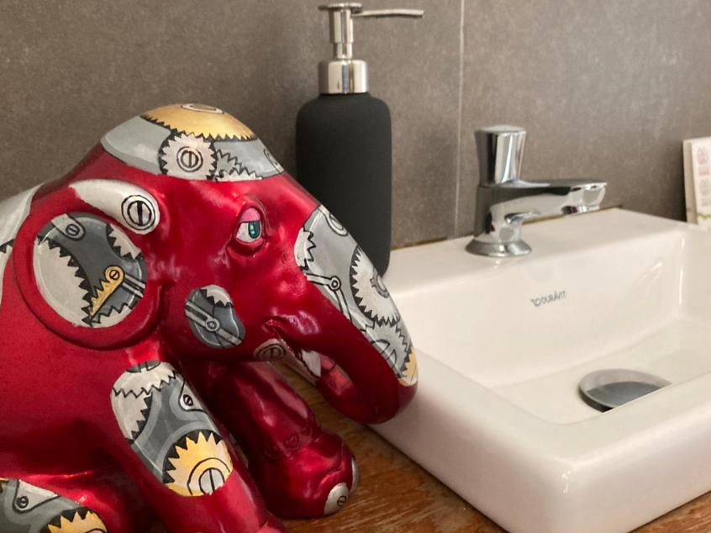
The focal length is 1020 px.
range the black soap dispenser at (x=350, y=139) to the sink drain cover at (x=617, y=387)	0.255 meters
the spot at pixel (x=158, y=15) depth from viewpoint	0.648 meters
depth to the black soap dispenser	0.660 meters
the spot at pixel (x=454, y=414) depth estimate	0.533 meters
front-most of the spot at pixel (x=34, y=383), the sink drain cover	the spot at pixel (x=34, y=383)
